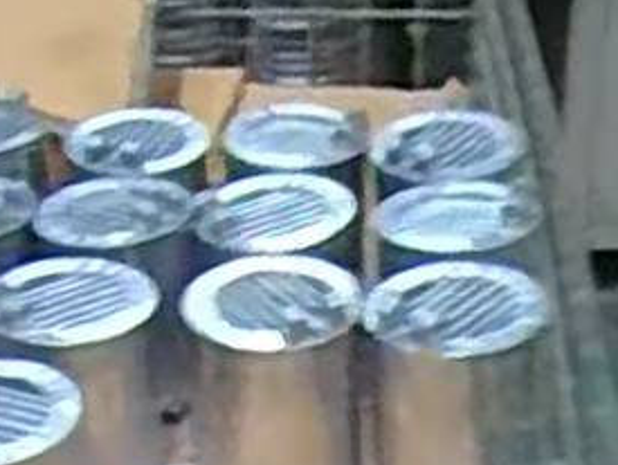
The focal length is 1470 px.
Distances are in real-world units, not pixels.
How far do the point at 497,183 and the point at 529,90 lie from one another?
19.9cm

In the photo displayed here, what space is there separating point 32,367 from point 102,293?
0.246 ft

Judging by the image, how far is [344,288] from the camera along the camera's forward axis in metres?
0.733

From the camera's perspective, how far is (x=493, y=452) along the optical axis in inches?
28.52

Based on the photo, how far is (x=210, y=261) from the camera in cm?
77.7

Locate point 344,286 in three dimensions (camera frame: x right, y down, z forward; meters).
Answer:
(0.018, 0.027, 0.733)

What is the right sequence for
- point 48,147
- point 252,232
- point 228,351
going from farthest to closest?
point 48,147, point 252,232, point 228,351

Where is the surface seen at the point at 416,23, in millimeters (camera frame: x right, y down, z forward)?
(105, -206, 1506)

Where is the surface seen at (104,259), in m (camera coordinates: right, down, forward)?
(-0.108, 0.014, 0.775)

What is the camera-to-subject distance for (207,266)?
2.537 feet

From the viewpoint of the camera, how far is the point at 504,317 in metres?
0.715

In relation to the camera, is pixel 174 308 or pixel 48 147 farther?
pixel 48 147

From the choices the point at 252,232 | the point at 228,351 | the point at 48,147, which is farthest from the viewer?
the point at 48,147

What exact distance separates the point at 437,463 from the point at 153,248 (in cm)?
19.1

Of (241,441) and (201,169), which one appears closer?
(241,441)

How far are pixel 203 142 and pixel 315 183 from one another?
0.079 meters

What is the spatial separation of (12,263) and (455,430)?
24.7cm

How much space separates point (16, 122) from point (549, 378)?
15.29 inches

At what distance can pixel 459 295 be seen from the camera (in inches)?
29.33

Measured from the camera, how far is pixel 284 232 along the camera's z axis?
0.805 metres

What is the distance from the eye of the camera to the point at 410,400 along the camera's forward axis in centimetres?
71.8

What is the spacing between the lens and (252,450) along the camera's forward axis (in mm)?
743

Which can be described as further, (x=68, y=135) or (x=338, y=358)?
(x=68, y=135)
